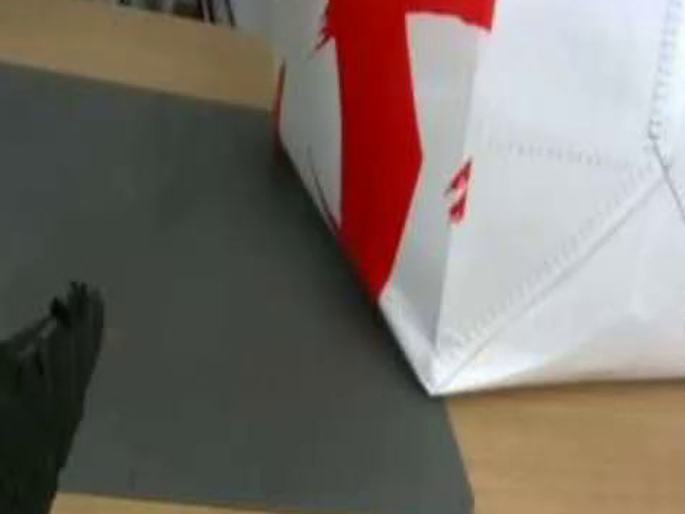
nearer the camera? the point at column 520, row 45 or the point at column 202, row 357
Looking at the point at column 520, row 45 and the point at column 202, row 357, what sits nearer the lens is the point at column 520, row 45.
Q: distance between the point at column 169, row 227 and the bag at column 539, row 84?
Going straight from the point at column 169, row 227 to the bag at column 539, row 84 covers 25.2 centimetres.
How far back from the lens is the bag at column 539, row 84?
The bag at column 539, row 84 has a depth from the camera of 32.5 centimetres.
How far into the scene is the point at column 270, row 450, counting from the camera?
The point at column 270, row 450 is at a depth of 33.5 centimetres.
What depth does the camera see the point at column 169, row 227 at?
The estimated depth of the point at column 169, row 227 from the camera is 46.7 centimetres.
